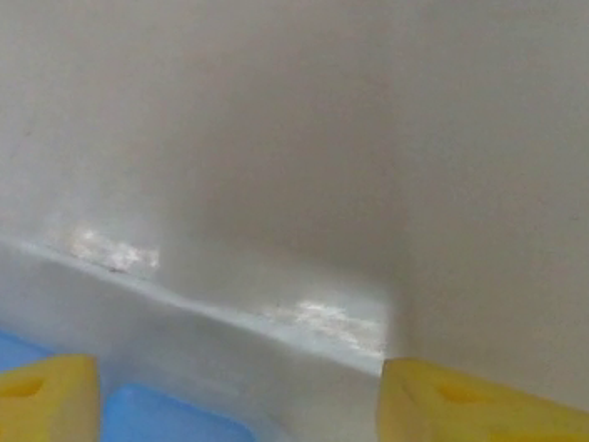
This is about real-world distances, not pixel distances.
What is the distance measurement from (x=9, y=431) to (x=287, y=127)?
0.051 metres

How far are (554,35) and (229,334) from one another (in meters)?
0.064

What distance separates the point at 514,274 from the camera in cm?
9.3

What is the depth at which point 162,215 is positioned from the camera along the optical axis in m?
0.100

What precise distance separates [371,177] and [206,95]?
2.6 cm

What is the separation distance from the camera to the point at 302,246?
0.320ft

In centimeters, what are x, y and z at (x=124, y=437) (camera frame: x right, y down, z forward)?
(-2.8, 3.6, 10.9)

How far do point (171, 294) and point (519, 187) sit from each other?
0.055 meters

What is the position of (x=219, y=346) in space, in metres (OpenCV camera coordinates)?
(-0.012, 0.020, 0.108)

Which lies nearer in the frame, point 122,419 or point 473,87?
point 473,87

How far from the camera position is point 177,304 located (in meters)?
0.106

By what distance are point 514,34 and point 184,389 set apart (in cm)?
7.6

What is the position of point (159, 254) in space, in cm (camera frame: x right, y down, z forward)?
(-2.1, 0.5, 10.3)

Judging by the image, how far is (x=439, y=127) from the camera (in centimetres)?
8.6

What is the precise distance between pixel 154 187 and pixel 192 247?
1.1cm

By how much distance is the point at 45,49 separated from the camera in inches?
3.66

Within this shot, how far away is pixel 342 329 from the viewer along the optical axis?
4.00 inches

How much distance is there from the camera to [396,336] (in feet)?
0.329

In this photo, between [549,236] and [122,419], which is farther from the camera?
[122,419]

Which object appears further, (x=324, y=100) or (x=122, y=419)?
(x=122, y=419)

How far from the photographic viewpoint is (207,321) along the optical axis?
10.6 cm
